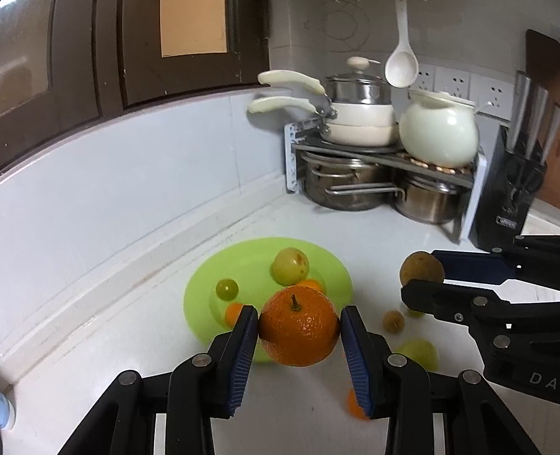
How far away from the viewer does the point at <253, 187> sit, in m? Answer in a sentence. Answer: The camera is separated from the point at <253, 187> by 0.53 meters.
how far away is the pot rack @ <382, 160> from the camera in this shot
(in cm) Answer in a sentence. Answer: Along the camera's viewing axis, the pot rack @ <382, 160> is 42 centimeters out.
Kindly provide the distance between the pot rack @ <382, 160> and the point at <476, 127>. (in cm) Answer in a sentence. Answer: Going straight from the pot rack @ <382, 160> to the point at <476, 127> covers 19 centimeters.
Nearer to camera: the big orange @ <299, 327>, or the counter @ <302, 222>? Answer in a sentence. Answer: Measured from the camera, the closer of the big orange @ <299, 327> and the counter @ <302, 222> is the big orange.
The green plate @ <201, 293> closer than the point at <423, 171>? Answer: yes
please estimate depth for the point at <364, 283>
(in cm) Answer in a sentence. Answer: Looking through the camera, the point at <364, 283> is about 34 centimeters away.
